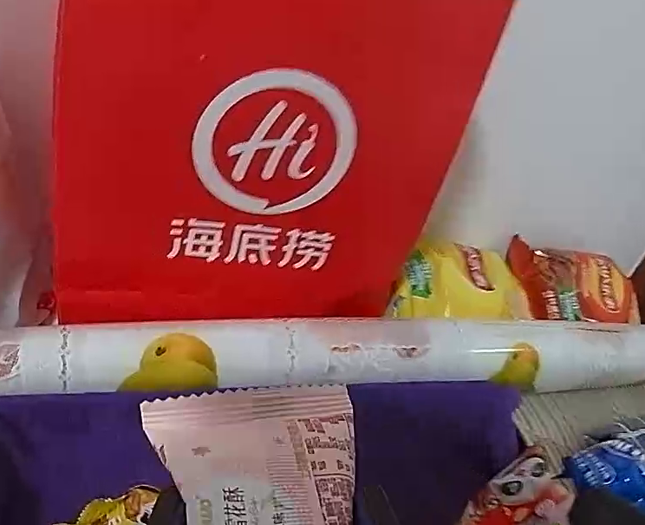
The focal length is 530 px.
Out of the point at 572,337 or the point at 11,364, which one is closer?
the point at 11,364

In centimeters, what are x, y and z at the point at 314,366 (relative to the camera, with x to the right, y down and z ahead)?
(-0.5, 5.9, 29.9)

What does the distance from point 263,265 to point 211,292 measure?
0.118ft

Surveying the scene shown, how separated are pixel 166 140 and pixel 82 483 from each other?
18.0 cm

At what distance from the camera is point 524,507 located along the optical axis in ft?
0.84

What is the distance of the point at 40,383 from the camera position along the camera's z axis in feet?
0.77

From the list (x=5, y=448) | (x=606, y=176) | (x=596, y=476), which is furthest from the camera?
(x=606, y=176)

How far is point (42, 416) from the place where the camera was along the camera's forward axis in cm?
23.6

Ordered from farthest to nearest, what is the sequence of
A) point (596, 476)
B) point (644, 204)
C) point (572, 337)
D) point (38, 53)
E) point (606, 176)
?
point (644, 204), point (606, 176), point (572, 337), point (38, 53), point (596, 476)

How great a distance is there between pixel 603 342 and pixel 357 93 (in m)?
0.32

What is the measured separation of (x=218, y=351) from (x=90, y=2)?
188 mm

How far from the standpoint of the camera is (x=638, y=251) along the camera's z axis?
631mm

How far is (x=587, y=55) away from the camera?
1.392 ft

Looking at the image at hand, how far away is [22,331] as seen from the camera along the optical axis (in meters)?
0.24

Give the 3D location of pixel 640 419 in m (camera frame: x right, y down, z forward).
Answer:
(0.282, 0.121, 0.393)

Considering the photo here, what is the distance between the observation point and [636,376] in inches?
17.99

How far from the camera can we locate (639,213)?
0.59 meters

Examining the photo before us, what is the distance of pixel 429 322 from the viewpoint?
349 mm

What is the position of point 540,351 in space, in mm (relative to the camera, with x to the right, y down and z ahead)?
(167, 61, 379)

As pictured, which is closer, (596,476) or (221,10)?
(596,476)

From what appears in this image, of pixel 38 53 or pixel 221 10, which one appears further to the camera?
pixel 38 53

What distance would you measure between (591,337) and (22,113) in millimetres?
470
